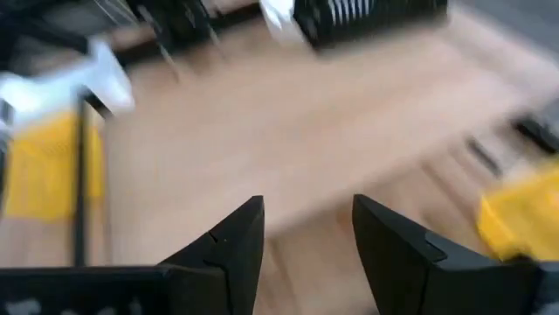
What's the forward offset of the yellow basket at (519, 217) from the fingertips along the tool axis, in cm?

18.3cm.

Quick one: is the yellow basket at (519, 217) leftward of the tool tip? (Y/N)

N

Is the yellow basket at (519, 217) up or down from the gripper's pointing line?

Down.

